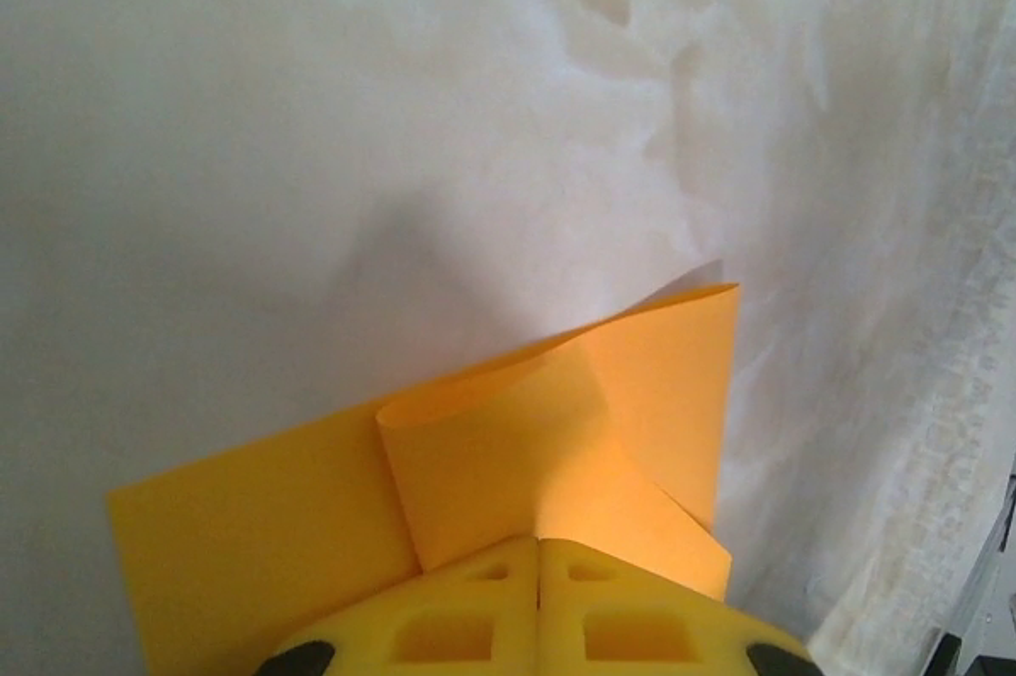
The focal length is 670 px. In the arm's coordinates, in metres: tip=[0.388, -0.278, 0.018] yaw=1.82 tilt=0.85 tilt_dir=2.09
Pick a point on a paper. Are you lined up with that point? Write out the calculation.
Paper: pixel (250, 542)
Where the gripper would land if it went straight down: (525, 565)
Gap right in the image: about -0.038 m
Gap up in the image: about 0.021 m
Image right, in the arm's axes = (cos(yaw), sin(yaw)) = (cos(1.82), sin(1.82)) = (-0.247, 0.969)
Image up, in the arm's axes = (-sin(yaw), cos(yaw)) = (-0.969, -0.247)
Move = gap right * image right + gap up * image up = -0.038 * (-0.247, 0.969) + 0.021 * (-0.969, -0.247) = (-0.011, -0.042) m
Target = tip + move = (0.388, -0.278) + (-0.011, -0.042) = (0.377, -0.320) m
Distance to move = sqrt((-0.011)^2 + (-0.042)^2) = 0.043 m
Lined up (within 0.02 m)? 0.043 >= 0.02, so no
